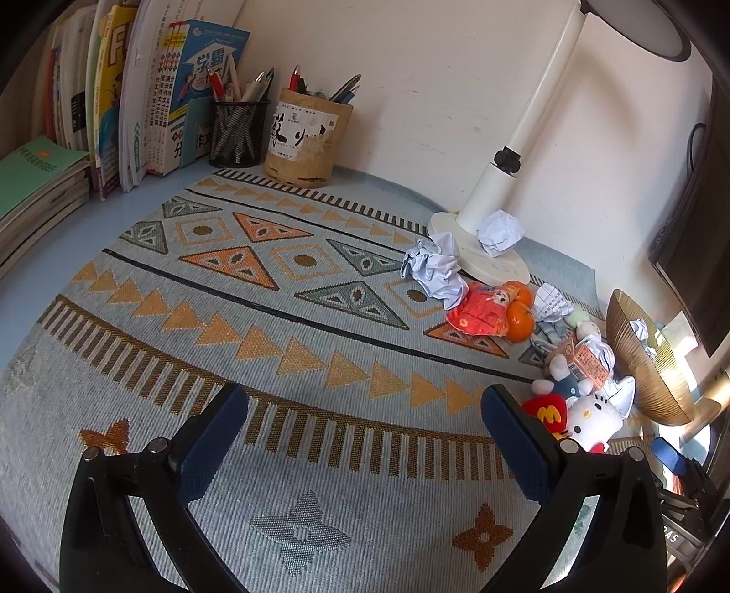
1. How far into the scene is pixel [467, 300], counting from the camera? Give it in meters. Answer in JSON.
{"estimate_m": 0.232}
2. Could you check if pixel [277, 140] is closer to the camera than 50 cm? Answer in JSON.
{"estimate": true}
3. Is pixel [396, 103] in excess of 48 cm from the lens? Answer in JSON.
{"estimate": false}
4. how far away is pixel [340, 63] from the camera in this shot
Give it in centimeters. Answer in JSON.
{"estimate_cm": 28.5}
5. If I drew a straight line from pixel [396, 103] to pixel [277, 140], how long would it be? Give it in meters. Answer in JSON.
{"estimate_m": 0.176}
